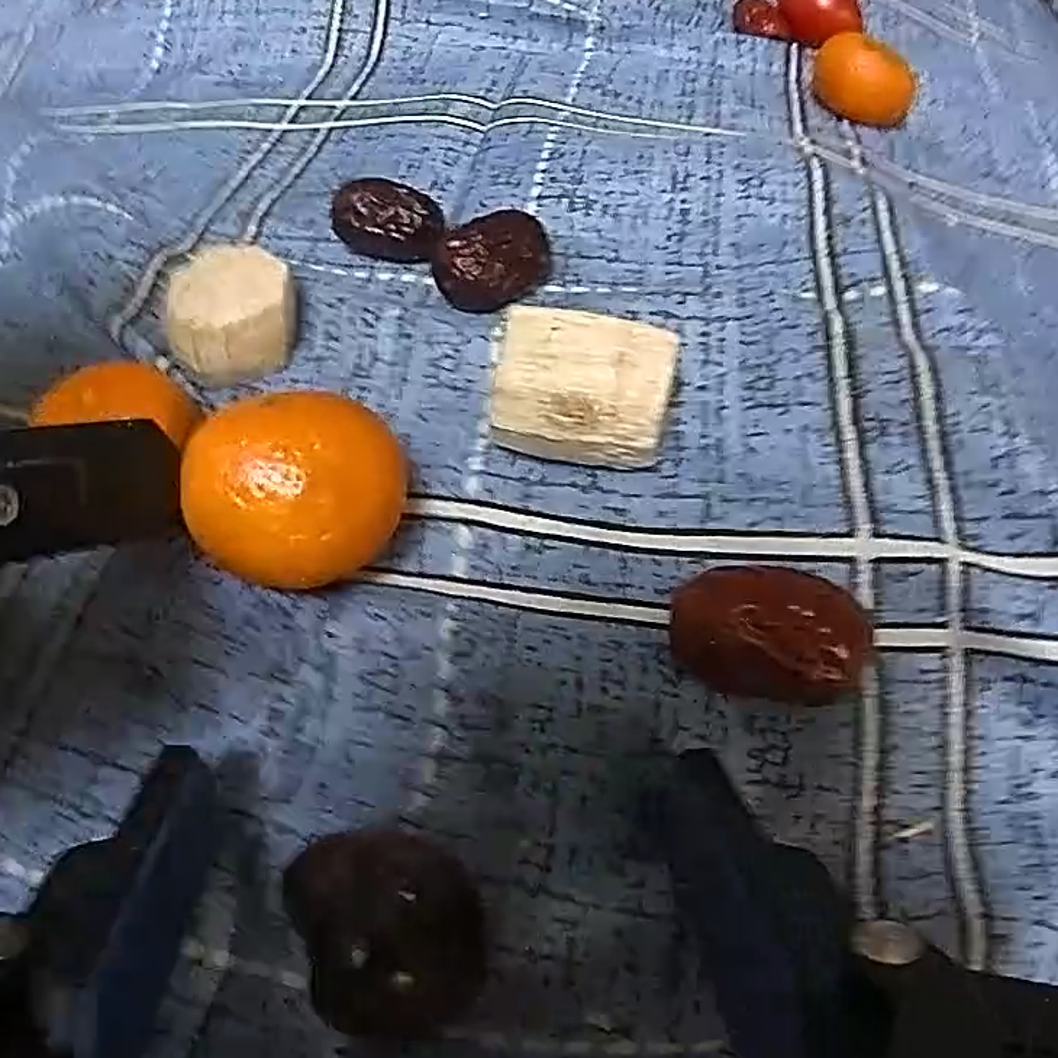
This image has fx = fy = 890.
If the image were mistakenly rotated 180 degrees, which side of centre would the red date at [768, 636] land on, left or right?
Left

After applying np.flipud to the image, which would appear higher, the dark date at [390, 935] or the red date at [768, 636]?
The dark date

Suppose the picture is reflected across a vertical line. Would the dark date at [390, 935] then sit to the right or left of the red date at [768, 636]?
Right

